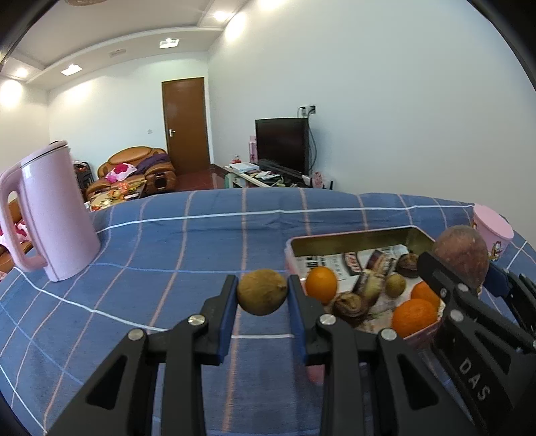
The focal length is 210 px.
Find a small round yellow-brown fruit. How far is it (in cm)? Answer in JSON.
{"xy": [261, 291], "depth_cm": 10.3}
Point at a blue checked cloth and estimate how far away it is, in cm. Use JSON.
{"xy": [168, 253], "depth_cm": 27.7}
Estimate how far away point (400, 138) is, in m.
0.877
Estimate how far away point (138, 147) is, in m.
3.134
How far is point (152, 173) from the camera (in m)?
2.768
